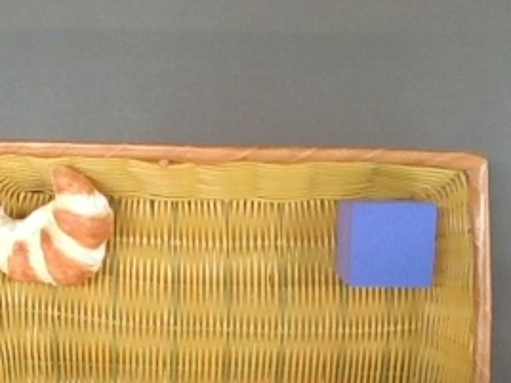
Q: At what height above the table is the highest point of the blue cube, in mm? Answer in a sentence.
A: Its top is 67 mm up.
